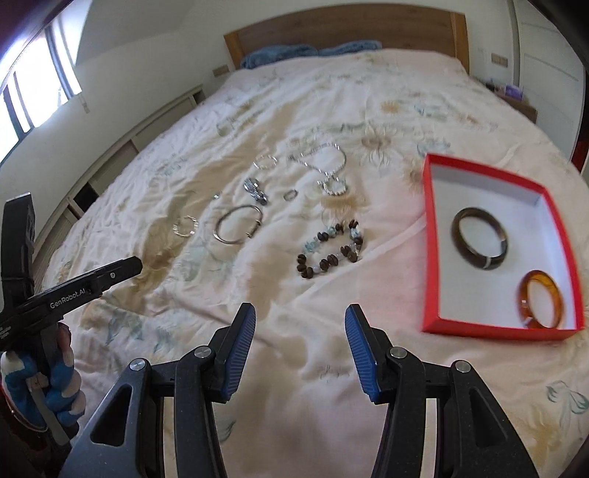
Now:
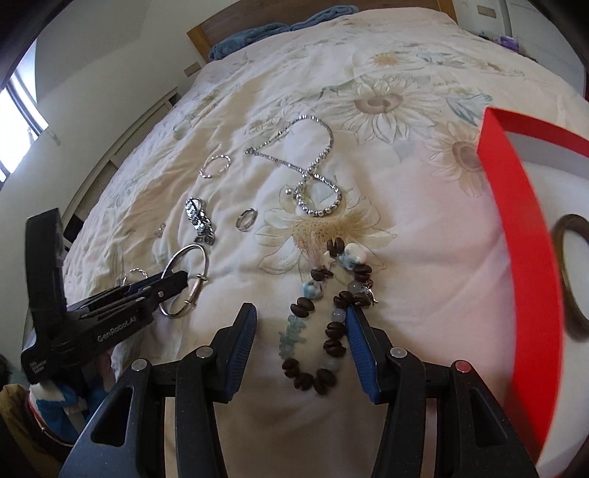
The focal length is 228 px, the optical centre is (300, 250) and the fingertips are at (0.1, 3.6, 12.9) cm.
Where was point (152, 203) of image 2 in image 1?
[212, 177]
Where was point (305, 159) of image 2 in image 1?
[329, 168]
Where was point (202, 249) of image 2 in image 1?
[256, 208]
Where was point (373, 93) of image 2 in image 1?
[374, 135]
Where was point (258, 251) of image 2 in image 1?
[300, 208]
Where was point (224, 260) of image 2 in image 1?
[275, 214]
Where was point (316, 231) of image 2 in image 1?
[333, 201]
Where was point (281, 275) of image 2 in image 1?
[312, 220]
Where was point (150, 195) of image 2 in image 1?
[211, 171]
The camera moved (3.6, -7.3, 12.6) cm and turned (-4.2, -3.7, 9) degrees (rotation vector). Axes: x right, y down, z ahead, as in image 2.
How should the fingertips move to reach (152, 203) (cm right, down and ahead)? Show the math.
Same point in image 1: (212, 177)
Lens distortion: too large to triangulate
Depth ≈ 24.6 cm
Right of the camera ≈ -19.1 cm
Down from the camera ≈ -6.1 cm
Offset = (right, down, depth) - fingertips = (-19.1, -6.1, 24.6) - (0.1, 3.6, 12.9) = (-19.2, -9.7, 11.7) cm
Is that point where the fingertips would close? no
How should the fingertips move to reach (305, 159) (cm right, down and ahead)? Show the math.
Same point in image 1: (329, 168)
Lens distortion: small
Without the rotation = (329, 168) rotated by (4.2, 3.7, -9) degrees = (330, 143)
Shift in x = 330 - 305 = 25 px
Pixels from centre = 330 - 300 = 30 px
Depth = (focal length × move right - pixels from centre × move ahead) / shift = (228 × 3.6 - 30 × 12.6) / 25 = (820.8 - 378) / 25 = 442.8 / 25 = 17.7 cm
Right of the camera ≈ 0.5 cm
Down from the camera ≈ -7.5 cm
Offset = (right, down, depth) - fingertips = (0.5, -7.5, 17.7) - (0.1, 3.6, 12.9) = (0.4, -11.1, 4.8) cm
Is that point where the fingertips would close? no
